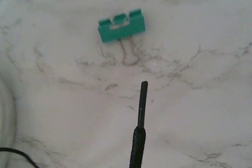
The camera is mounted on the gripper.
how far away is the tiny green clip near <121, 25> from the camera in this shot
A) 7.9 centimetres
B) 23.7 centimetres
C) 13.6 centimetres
B
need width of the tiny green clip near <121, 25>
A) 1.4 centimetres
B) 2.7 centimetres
B
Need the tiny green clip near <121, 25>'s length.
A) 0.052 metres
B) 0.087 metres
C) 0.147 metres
A
